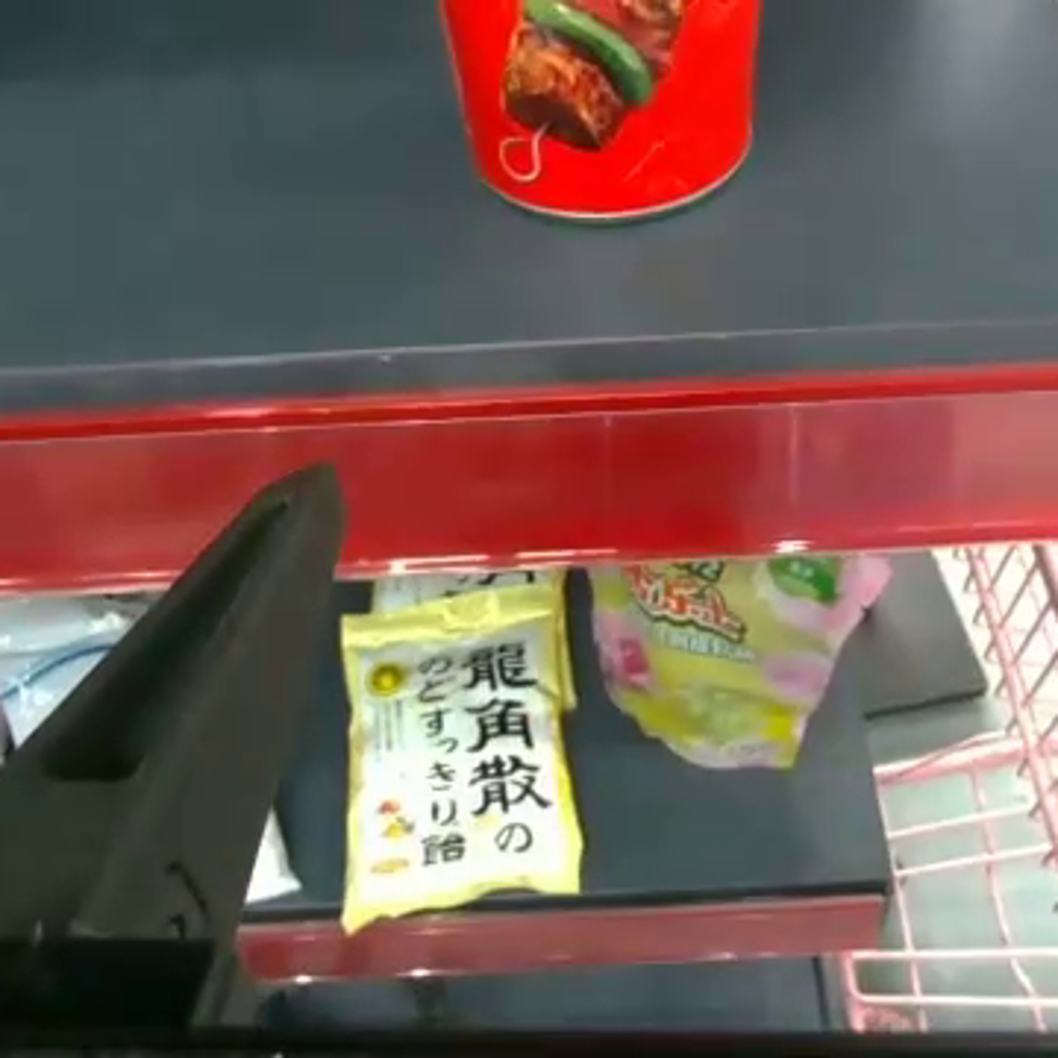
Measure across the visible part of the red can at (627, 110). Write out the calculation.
True size ~ 6.0 cm
Edges: (465, 110), (750, 110)
Size in the image = 750 - 465 = 285 px
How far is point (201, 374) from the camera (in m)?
0.19
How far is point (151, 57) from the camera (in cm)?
26.5
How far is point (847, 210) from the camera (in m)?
0.21
